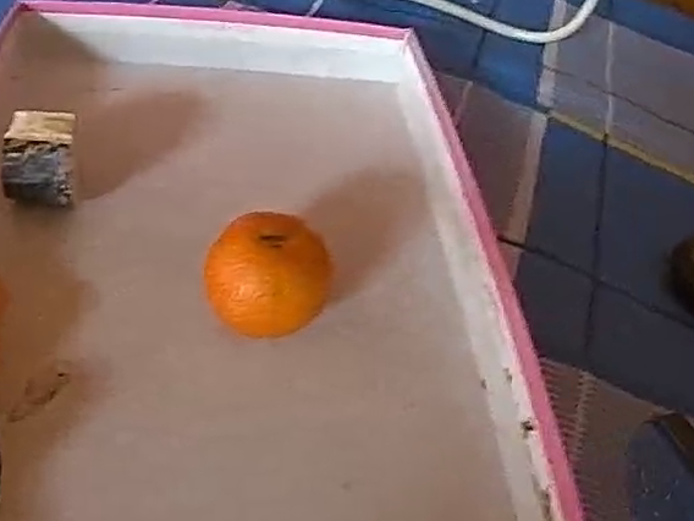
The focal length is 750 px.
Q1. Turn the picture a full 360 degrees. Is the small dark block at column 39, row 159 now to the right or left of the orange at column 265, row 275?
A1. Left.

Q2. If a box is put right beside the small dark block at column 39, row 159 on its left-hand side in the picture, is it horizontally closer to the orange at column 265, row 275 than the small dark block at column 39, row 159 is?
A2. No.

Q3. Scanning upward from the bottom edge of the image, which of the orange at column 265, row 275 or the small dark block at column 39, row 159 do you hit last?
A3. The small dark block.

